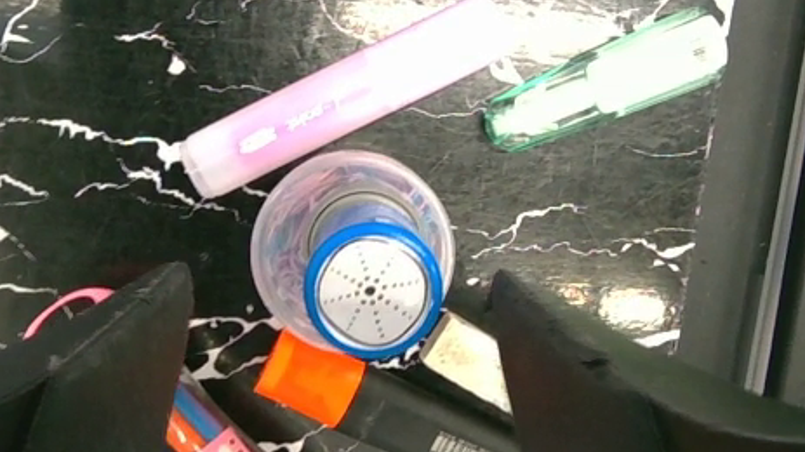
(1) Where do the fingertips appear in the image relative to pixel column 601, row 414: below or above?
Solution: Above
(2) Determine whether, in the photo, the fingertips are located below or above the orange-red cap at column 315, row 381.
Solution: Above
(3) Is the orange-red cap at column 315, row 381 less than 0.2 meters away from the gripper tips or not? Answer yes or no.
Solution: Yes
